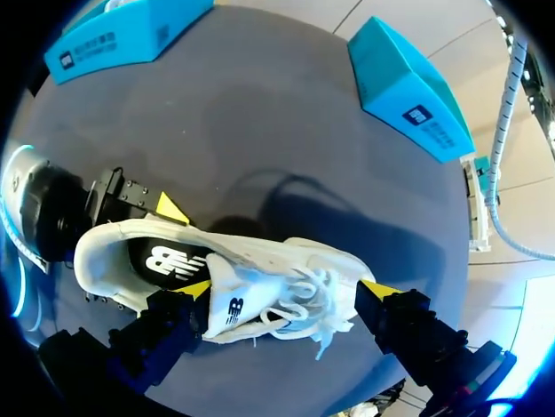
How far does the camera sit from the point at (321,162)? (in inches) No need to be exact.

10 in.

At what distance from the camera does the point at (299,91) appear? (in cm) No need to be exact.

27 cm.

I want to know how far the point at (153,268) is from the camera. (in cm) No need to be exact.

14 cm.

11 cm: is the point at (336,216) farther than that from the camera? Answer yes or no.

Yes.

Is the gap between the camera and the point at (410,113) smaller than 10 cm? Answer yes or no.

No.

